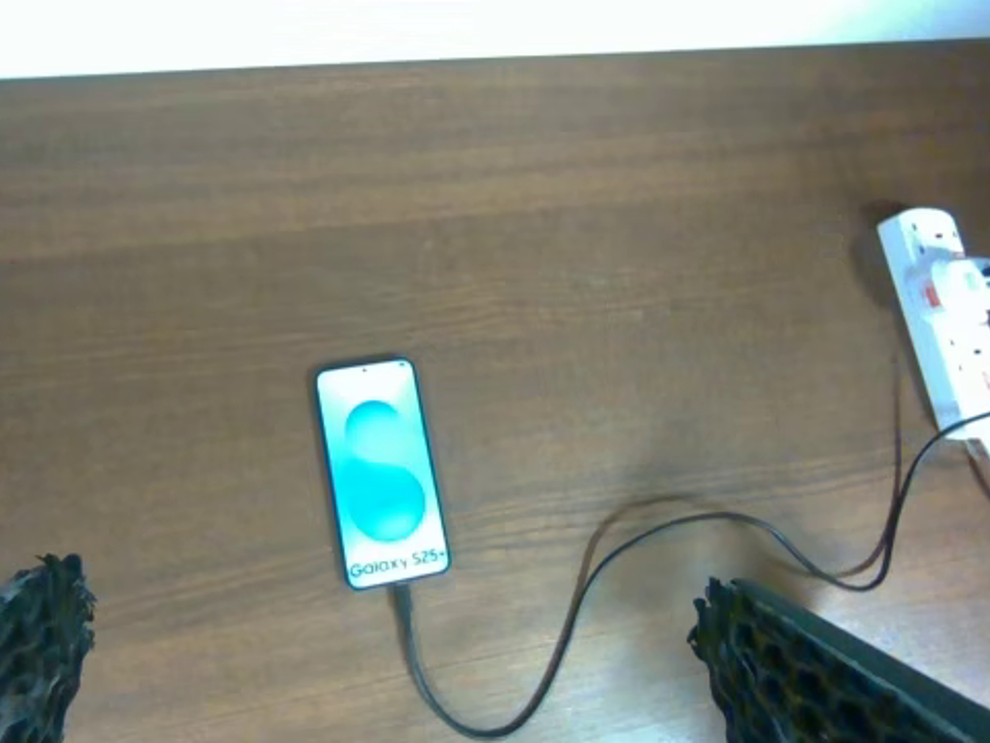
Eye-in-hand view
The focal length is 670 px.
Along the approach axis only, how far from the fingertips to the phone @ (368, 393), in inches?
14.5 in

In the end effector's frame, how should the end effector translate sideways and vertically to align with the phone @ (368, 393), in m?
Left: 0.029 m, then down: 0.160 m

